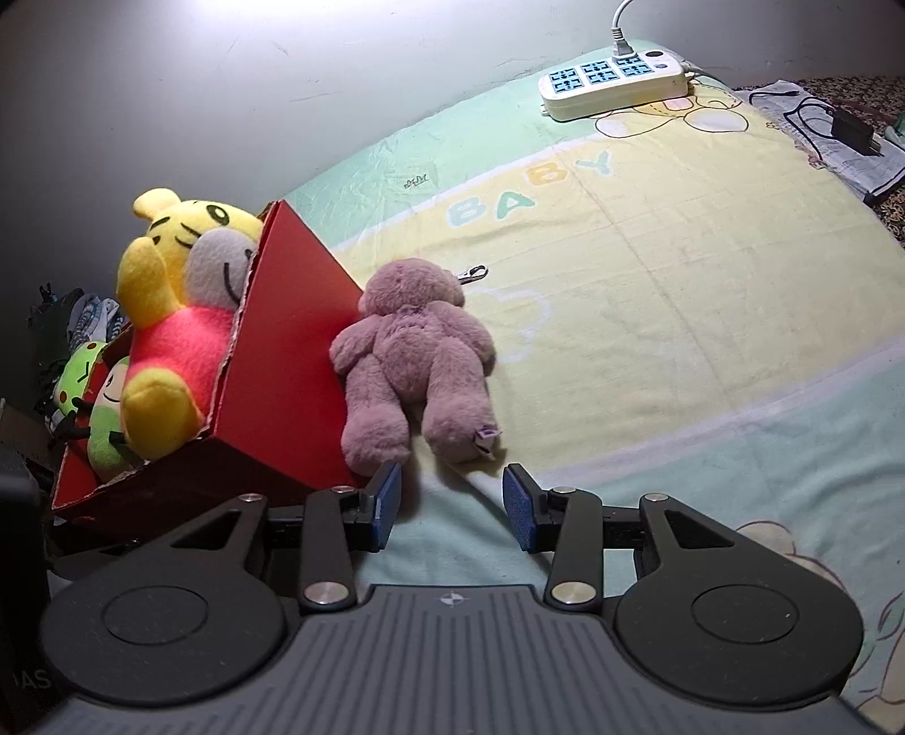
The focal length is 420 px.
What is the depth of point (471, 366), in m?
0.25
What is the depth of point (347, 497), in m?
0.09
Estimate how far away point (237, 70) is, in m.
0.46
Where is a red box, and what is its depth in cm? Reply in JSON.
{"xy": [278, 411], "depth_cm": 19.8}
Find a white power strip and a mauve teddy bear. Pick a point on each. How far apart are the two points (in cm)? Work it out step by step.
White power strip: pixel (604, 85), depth ≈ 35.4 cm
Mauve teddy bear: pixel (416, 345), depth ≈ 25.2 cm
Difference in the image plane ≈ 33.9 cm
Depth difference = 35.4 − 25.2 = 10.2 cm
Distance = √(difference in the image plane² + depth difference²) = √(33.9² + 10.2²) = 35.4 cm
